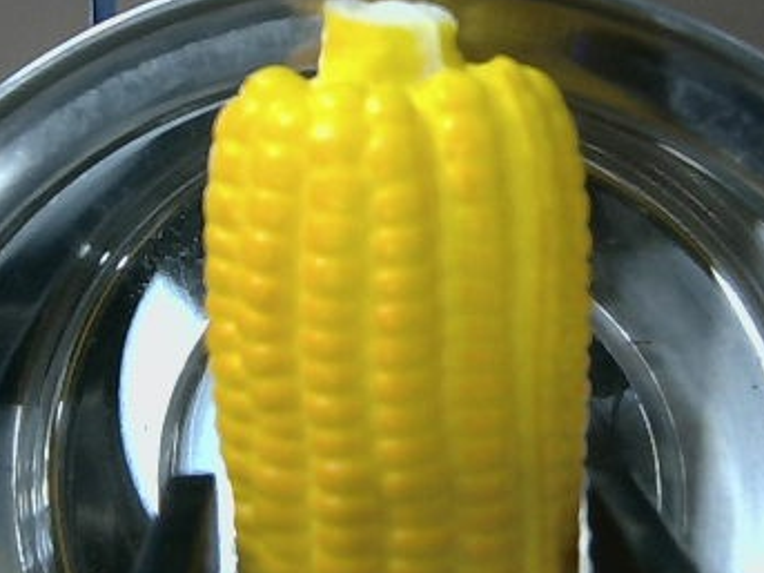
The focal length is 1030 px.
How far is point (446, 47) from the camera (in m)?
0.15
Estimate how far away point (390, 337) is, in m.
0.14
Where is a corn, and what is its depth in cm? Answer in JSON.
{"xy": [397, 206], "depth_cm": 13.9}
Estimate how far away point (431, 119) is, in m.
0.14
